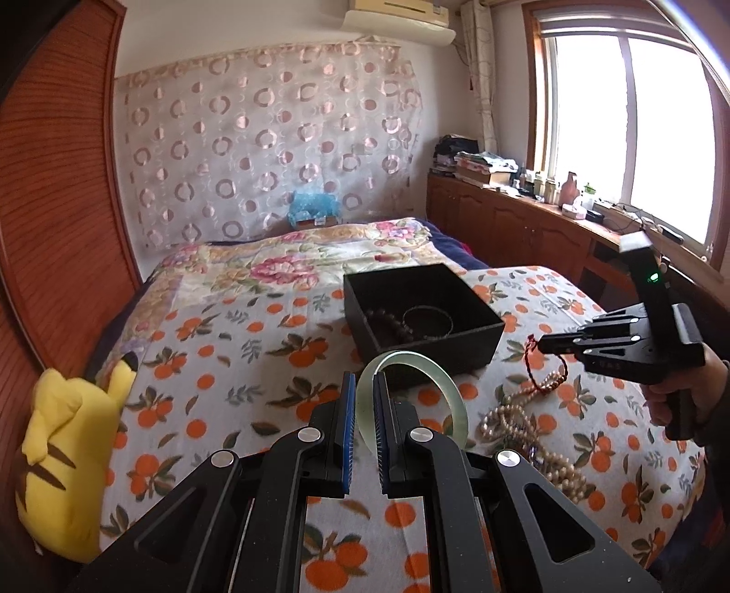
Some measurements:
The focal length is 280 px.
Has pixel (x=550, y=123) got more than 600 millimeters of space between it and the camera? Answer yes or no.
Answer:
yes
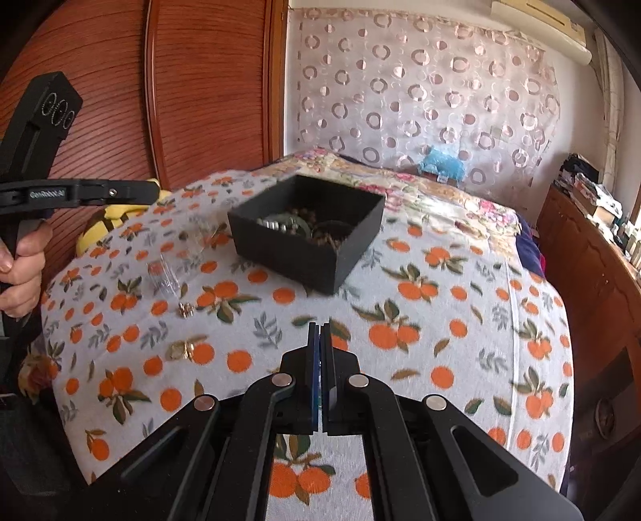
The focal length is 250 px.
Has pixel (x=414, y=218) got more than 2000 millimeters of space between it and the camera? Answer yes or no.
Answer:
no
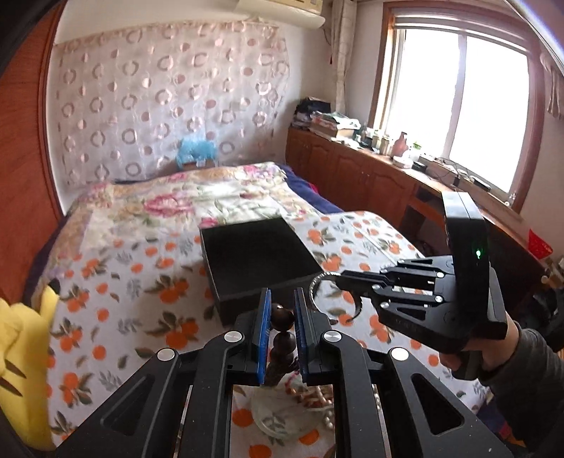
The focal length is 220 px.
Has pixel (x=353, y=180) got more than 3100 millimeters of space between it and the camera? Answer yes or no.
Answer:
no
